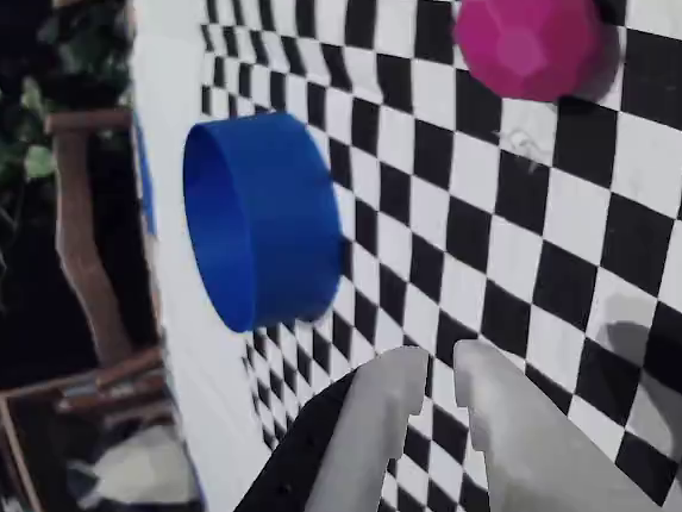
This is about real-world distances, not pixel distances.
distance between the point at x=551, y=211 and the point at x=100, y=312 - 74.9 cm
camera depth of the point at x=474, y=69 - 13.8 cm
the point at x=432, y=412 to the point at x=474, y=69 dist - 14.1 cm
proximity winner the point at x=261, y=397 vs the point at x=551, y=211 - the point at x=551, y=211
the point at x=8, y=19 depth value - 82.1 cm
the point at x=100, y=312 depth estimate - 80.5 cm
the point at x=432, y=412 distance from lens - 23.7 cm
